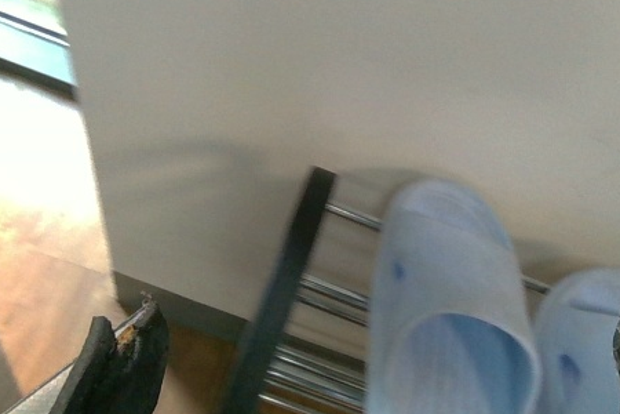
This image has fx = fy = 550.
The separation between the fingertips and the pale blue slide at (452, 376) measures 22.9 centimetres.
